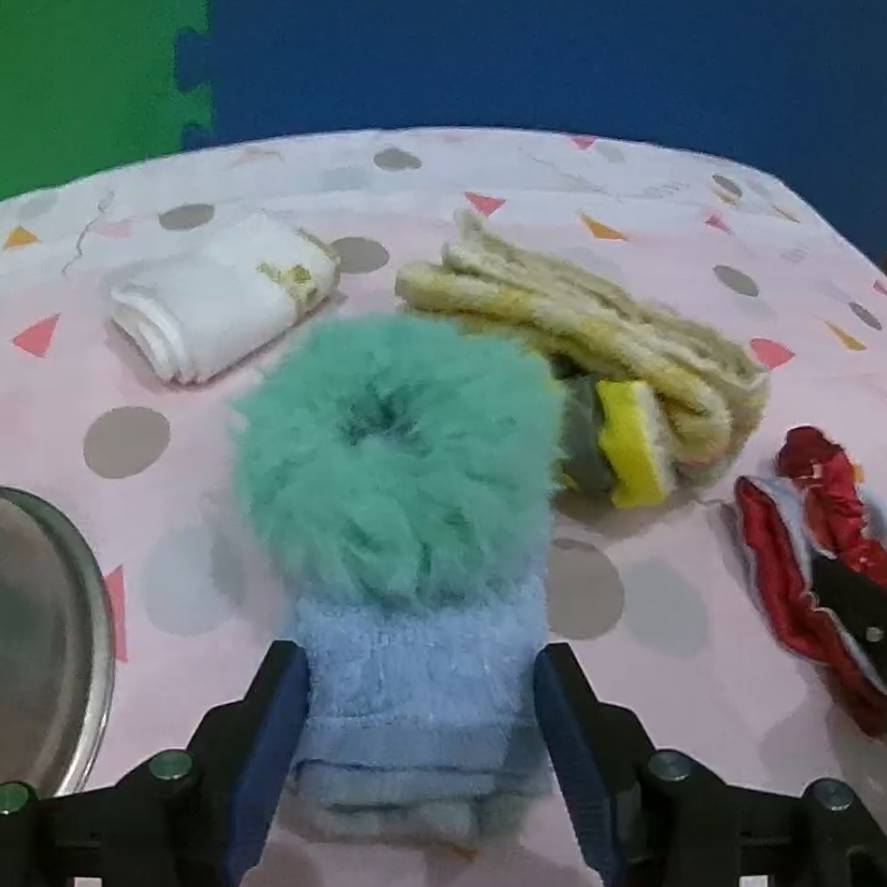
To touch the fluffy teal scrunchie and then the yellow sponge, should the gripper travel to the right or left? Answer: right
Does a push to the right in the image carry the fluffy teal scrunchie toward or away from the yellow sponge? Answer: toward
